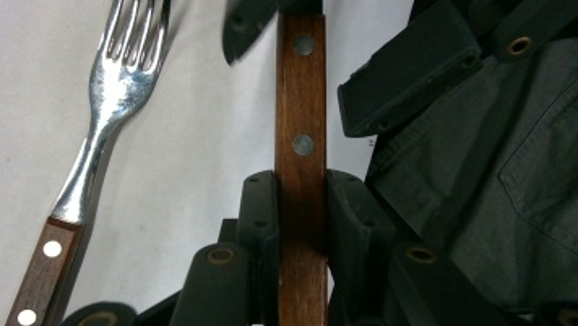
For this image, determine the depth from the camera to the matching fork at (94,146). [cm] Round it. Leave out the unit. 14
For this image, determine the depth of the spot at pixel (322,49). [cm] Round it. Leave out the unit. 9
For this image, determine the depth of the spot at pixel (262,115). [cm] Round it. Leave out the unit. 15
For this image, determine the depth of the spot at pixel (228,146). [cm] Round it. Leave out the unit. 15
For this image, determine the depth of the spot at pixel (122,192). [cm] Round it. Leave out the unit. 14
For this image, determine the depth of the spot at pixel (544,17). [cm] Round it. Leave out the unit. 8
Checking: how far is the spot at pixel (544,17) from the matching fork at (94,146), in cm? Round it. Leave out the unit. 15
